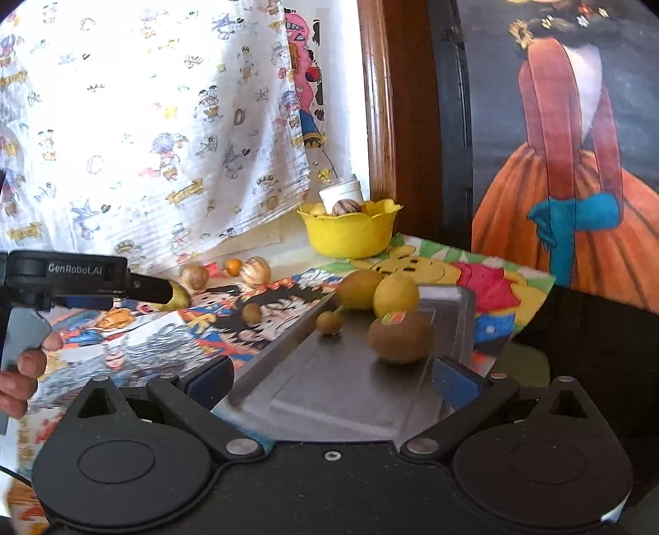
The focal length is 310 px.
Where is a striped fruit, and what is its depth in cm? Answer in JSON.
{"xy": [255, 272], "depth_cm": 49.0}
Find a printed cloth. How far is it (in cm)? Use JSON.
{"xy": [152, 131], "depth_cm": 40.1}
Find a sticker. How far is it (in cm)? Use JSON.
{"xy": [394, 318], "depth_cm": 28.0}
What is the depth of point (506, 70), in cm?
54.5
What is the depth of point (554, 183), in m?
0.575
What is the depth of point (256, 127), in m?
0.553
